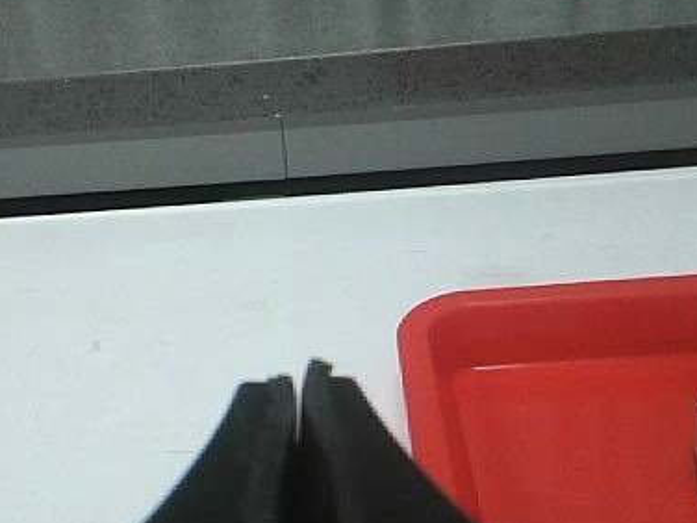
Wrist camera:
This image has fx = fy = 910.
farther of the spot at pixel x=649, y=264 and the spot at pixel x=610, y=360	spot at pixel x=649, y=264
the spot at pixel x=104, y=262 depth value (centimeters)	55.6
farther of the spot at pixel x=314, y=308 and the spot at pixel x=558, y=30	spot at pixel x=558, y=30
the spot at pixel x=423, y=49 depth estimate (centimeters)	57.4
